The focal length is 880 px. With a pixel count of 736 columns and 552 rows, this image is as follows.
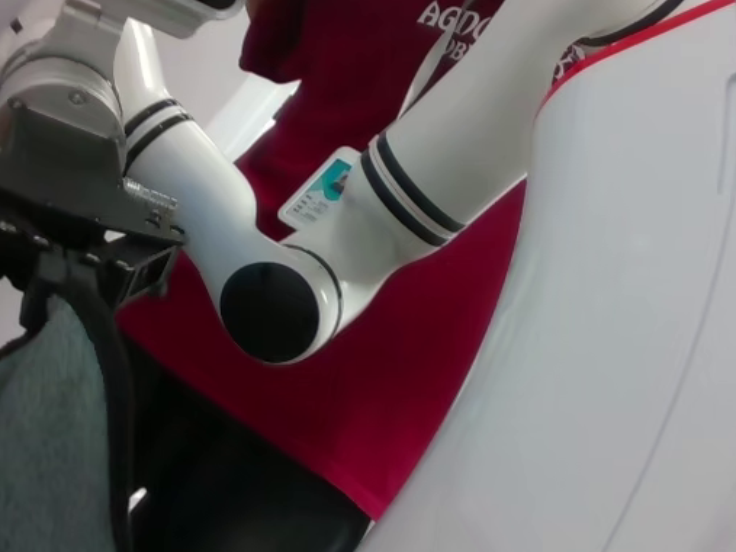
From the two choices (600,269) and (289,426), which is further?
(289,426)

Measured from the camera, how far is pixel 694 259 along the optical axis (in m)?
0.273

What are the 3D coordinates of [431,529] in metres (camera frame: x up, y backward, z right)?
(-0.081, -0.281, 0.020)

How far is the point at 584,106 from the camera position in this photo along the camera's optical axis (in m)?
0.334

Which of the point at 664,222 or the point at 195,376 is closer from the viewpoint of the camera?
the point at 664,222

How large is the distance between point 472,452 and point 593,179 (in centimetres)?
10.6

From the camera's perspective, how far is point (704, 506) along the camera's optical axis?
23.5 cm

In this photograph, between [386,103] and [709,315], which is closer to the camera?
[709,315]

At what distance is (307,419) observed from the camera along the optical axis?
82.2 centimetres

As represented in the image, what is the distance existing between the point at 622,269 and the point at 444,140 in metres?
0.235

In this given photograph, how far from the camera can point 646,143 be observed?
1.009 feet

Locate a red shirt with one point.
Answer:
(330, 93)

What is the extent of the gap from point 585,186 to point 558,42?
0.154 metres

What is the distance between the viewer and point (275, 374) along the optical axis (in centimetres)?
82.2

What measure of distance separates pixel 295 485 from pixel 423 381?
16.7cm

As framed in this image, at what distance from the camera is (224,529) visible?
0.846 meters

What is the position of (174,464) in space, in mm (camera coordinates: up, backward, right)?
(-192, -895, -197)

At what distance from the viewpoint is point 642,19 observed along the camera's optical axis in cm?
41.1
